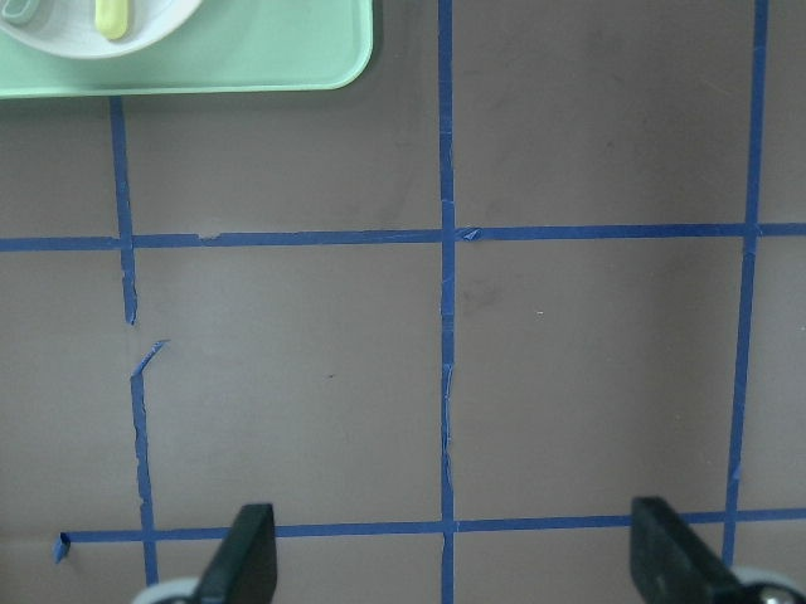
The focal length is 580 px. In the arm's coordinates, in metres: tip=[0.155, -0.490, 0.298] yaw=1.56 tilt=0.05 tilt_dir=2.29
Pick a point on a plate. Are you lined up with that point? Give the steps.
Plate: pixel (59, 30)
Where the gripper would land: (410, 348)
Error right in the picture ~ -0.248 m
Error up in the picture ~ 0.239 m
Picture right, in the arm's axes = (cos(yaw), sin(yaw)) = (cos(1.56), sin(1.56)) = (0.011, 1.000)
Picture up, in the arm's axes = (-sin(yaw), cos(yaw)) = (-1.000, 0.011)
Move = error right * picture right + error up * picture up = -0.248 * (0.011, 1.000) + 0.239 * (-1.000, 0.011) = (-0.242, -0.245) m
New position = tip + move = (0.155, -0.490) + (-0.242, -0.245) = (-0.087, -0.735) m
Length of the move = sqrt((-0.242)**2 + (-0.245)**2) = 0.344 m
Lined up (within 0.02 m)? 0.344 >= 0.02, so no
